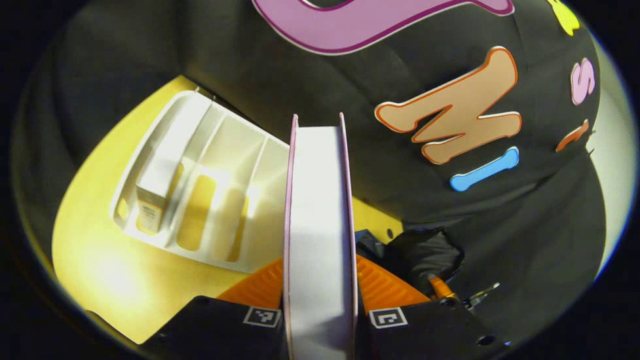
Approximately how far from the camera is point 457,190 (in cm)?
62.0

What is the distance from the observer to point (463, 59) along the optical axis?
0.221 m

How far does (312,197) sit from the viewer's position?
4.66 inches

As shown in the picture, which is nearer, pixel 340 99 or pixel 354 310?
pixel 354 310

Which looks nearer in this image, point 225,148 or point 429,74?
point 429,74

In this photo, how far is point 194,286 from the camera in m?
0.289

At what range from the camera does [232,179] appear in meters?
0.427

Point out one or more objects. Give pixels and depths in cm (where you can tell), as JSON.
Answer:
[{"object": "book", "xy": [320, 239], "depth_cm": 10.5}, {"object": "worktop", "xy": [101, 266]}]

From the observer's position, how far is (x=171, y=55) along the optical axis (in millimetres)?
279

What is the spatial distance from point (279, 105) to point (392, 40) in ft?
0.857

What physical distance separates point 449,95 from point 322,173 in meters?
0.308

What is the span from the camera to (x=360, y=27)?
174 mm

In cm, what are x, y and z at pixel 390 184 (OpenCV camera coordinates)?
(21.7, 1.8, 62.3)

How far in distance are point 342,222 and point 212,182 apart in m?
0.380

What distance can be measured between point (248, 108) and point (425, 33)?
1.261ft

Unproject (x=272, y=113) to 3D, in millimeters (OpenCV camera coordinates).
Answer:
(-104, -161, 422)

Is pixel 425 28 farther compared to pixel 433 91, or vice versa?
pixel 433 91

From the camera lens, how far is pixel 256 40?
25.7 centimetres
